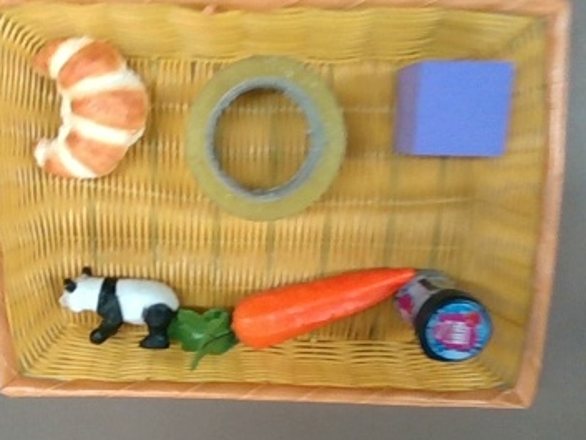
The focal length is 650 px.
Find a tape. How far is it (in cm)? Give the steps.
Pixel: (286, 75)
Edge pixels: (265, 57), (265, 220)
Apparent span = 220 - 57 = 163 px
Actual span ≈ 10.9 cm
Distance from the camera = focal length · actual span / apparent span = 650 · 10.9 / 163 = 43.5 cm
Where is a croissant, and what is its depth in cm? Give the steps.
Pixel: (102, 92)
Edge pixels: (90, 38), (92, 176)
Apparent span = √((92 - 90)² + (176 - 38)²) = 138 px
Actual span ≈ 9.4 cm
Distance from the camera = focal length · actual span / apparent span = 650 · 9.4 / 138 = 44.3 cm
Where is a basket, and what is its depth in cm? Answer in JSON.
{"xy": [477, 218], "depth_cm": 49.1}
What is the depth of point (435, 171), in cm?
49.2
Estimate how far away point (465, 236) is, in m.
0.498
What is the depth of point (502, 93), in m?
0.422
